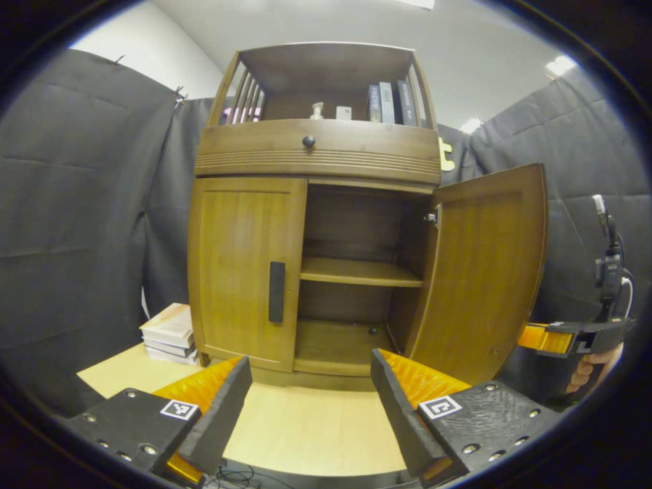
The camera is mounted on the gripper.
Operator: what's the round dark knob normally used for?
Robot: pulling the drawer open
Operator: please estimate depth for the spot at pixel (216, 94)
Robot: 50.5 cm.
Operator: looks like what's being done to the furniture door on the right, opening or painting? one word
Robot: opening
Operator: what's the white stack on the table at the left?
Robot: a stack of books
